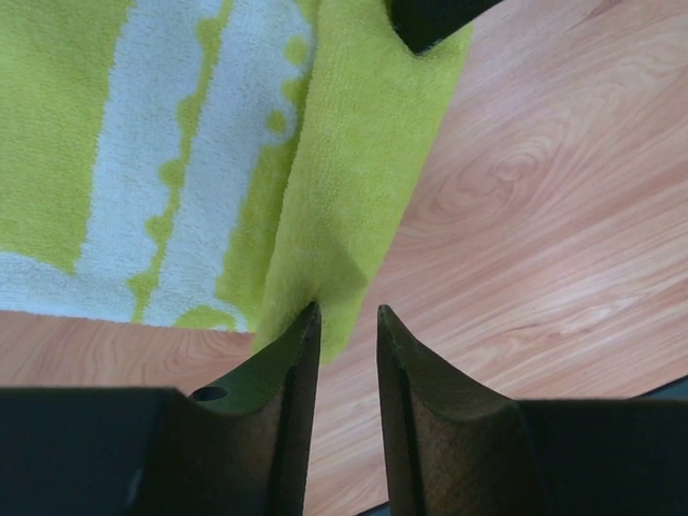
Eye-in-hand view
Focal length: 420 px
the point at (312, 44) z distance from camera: 4.6 in.
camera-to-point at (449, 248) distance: 6.8 in.
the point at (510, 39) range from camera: 5.2 in.
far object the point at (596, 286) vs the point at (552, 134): The point at (596, 286).
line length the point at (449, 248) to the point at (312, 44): 3.7 in.
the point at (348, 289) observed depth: 6.3 in.
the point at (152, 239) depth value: 5.6 in.
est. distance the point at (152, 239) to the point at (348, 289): 2.8 in.
